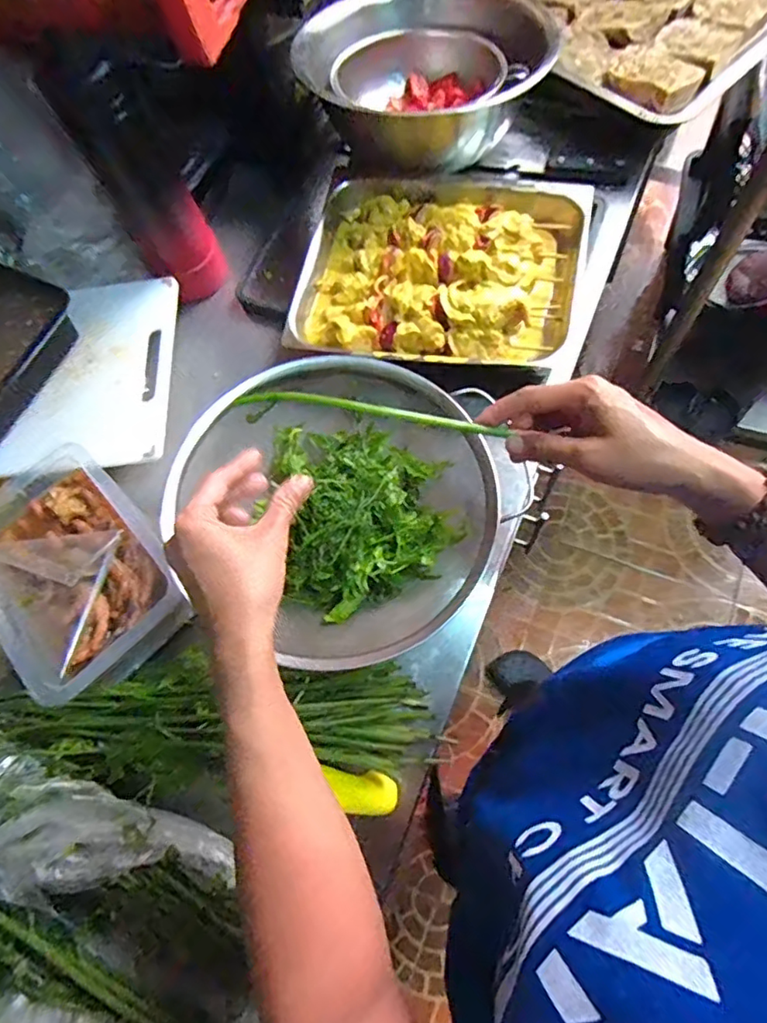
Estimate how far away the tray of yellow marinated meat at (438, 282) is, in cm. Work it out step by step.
Edges: (303, 262), (577, 282)
Physical size ≈ 28.2 cm
Size in the image = √((577 − 303)² + (282 − 262)²) = 275 px
Focal length ≈ 570 px
Distance from the camera = focal length × physical size ÷ size in the image = 570 × 28.2 ÷ 275 = 58.5 cm
